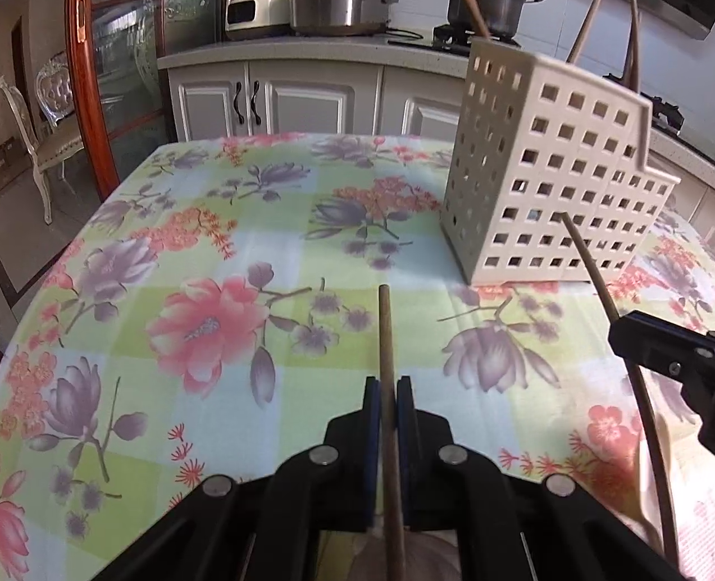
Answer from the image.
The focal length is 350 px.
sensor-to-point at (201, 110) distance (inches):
35.8
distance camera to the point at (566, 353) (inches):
7.2
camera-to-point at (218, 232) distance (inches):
10.0
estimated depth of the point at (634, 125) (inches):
5.1
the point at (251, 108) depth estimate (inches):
32.8
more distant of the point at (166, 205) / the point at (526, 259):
point at (166, 205)
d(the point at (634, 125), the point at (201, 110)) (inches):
44.0
